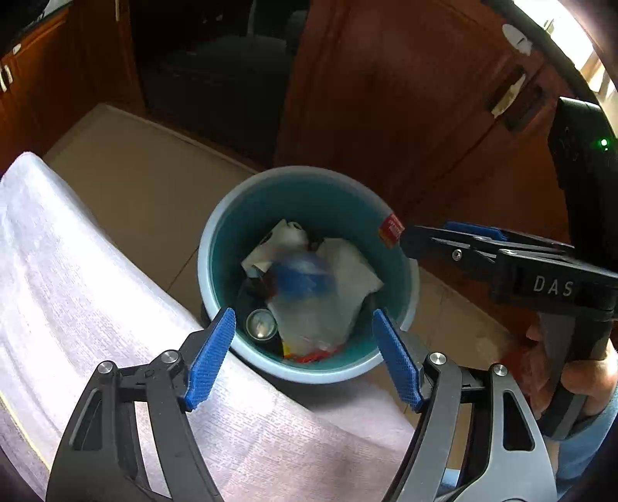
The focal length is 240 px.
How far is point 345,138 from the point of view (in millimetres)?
470

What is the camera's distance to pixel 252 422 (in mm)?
111

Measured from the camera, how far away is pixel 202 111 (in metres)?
0.58

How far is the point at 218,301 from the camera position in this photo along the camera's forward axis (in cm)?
19.7

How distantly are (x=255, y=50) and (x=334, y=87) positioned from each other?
7.57 inches

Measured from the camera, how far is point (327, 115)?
0.44 metres

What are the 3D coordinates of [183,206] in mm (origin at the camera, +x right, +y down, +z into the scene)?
(-368, -136, 658)

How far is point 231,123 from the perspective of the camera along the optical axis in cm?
58.6

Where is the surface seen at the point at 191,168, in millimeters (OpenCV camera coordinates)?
(-379, -279, 710)

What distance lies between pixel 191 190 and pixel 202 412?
2.326 ft

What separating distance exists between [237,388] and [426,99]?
465mm

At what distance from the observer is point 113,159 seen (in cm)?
65.4

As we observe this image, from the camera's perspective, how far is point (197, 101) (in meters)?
0.55

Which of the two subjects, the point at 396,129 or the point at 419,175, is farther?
the point at 419,175

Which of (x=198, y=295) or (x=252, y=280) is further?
(x=198, y=295)

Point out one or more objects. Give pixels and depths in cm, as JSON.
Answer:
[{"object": "bin", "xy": [216, 247], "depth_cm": 22.5}]

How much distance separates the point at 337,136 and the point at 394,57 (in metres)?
0.23
